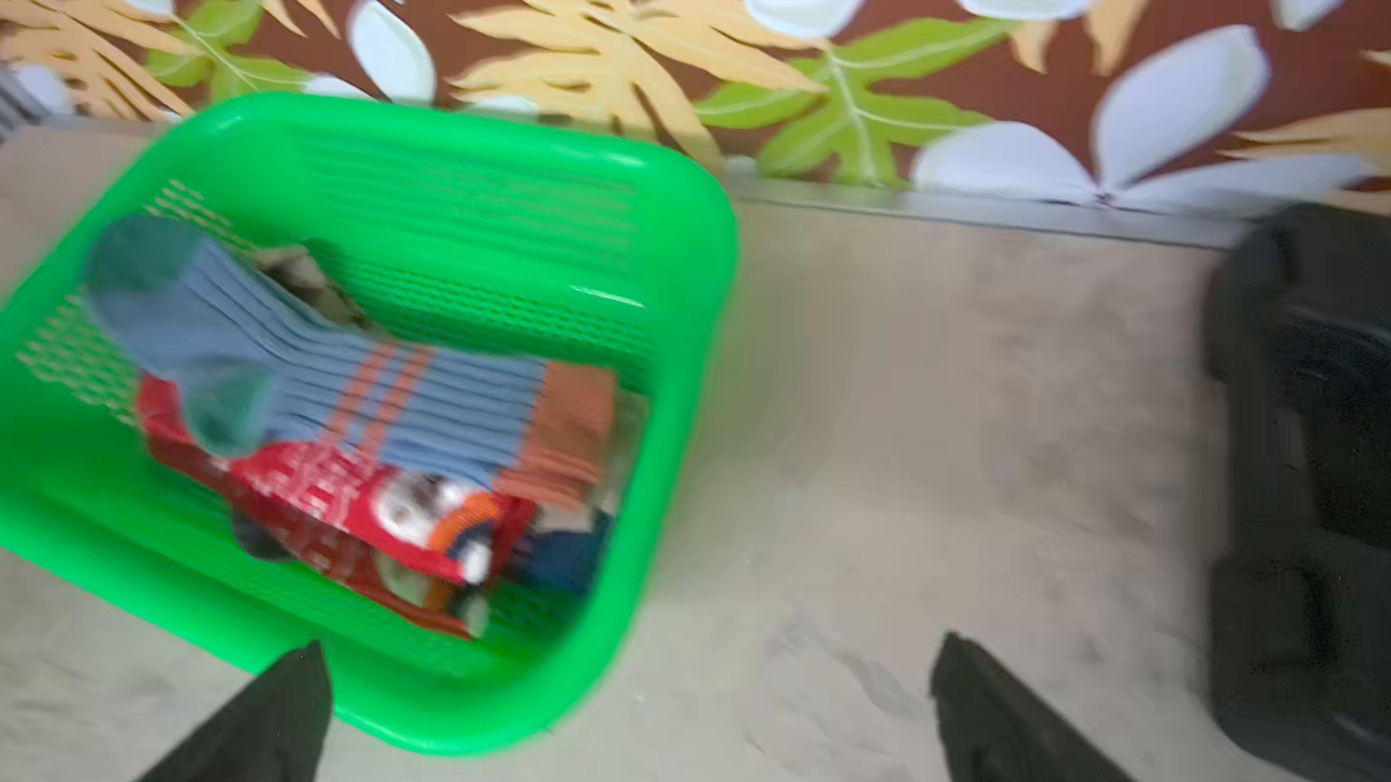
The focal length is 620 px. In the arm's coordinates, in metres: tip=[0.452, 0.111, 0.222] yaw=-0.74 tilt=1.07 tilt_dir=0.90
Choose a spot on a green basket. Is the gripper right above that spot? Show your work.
Green basket: at (514, 237)
Going straight down, the gripper lands at: (677, 748)
Offset right in the picture ≈ -0.094 m
Offset up in the picture ≈ 0.257 m
Picture right, in the arm's axes = (cos(yaw), sin(yaw)) = (cos(-0.74), sin(-0.74)) = (0.738, -0.674)
Picture up, in the arm's axes = (-sin(yaw), cos(yaw)) = (0.674, 0.738)
Move = offset right * picture right + offset up * picture up = -0.094 * (0.738, -0.674) + 0.257 * (0.674, 0.738) = (0.104, 0.253) m
Target = tip + move = (0.452, 0.111) + (0.104, 0.253) = (0.556, 0.364) m
Length of the move = sqrt(0.104^2 + 0.253^2) = 0.274 m
Lined up (within 0.02 m)? 0.274 >= 0.02, so no
